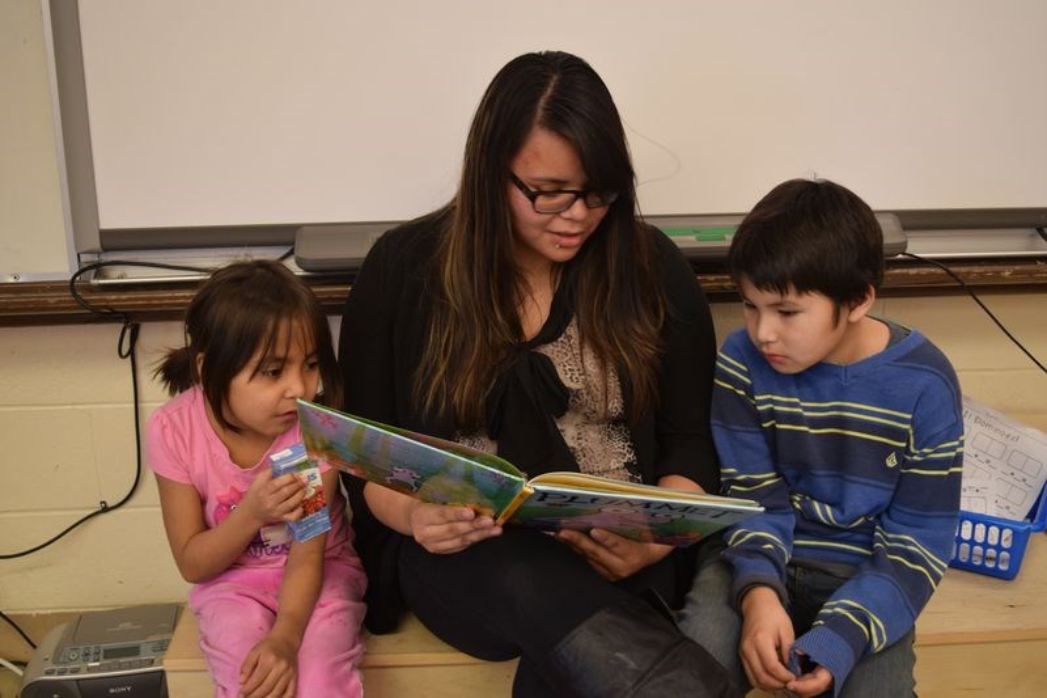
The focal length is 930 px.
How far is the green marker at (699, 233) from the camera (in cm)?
167.7
